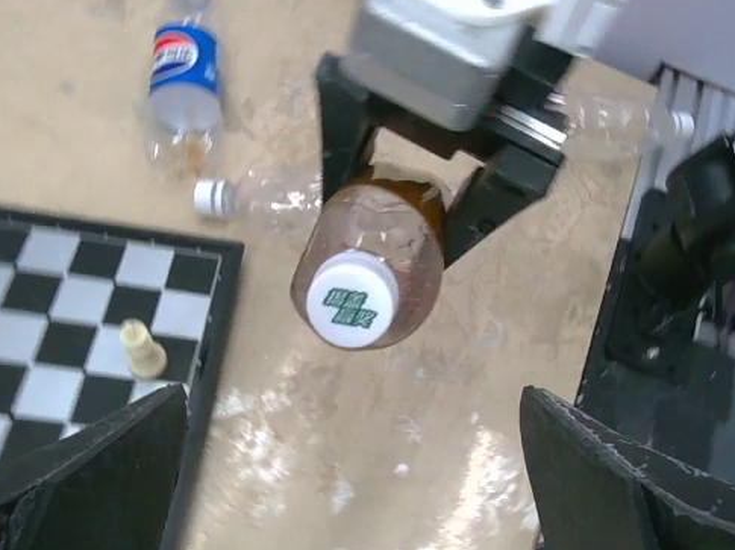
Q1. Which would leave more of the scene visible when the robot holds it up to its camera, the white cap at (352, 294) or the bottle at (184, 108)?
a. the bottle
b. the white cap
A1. b.

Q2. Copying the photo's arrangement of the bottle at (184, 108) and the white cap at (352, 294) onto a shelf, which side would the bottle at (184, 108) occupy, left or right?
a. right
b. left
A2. b.

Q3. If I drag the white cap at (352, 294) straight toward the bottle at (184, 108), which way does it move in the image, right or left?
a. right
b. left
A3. b.

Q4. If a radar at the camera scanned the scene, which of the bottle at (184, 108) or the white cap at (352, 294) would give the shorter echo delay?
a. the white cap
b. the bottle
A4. a.

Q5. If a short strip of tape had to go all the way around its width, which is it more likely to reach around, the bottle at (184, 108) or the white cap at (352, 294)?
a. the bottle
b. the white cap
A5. b.

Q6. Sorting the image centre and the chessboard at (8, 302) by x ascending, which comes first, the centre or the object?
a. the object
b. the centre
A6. a.

